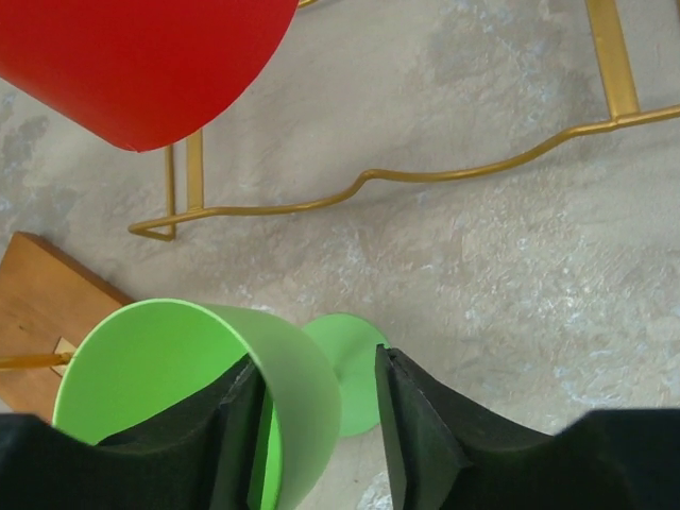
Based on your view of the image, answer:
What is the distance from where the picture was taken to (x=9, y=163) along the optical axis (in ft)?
1.352

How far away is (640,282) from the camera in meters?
0.238

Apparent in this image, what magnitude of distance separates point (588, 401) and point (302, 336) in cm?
17.0

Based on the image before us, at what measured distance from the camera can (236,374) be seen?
4.33 inches

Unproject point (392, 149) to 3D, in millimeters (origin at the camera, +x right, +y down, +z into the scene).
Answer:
(33, -67, 292)

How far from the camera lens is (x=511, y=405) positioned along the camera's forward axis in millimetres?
250

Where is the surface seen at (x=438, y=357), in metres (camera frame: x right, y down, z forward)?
(0.056, 0.059, 0.266)

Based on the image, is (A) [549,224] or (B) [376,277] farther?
(B) [376,277]

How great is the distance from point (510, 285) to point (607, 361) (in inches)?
2.40

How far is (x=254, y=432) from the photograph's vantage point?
0.102 meters

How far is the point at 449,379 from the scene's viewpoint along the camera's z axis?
0.262m

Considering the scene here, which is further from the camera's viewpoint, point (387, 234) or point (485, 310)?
point (387, 234)

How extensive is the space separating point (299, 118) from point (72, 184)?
0.210 m

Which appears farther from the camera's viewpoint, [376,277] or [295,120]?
[295,120]

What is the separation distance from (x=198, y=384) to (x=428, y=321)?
14.0cm

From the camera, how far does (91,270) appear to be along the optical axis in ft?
1.192

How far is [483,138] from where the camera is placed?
0.900 ft

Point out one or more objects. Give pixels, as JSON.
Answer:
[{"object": "green wine glass", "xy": [156, 387]}]
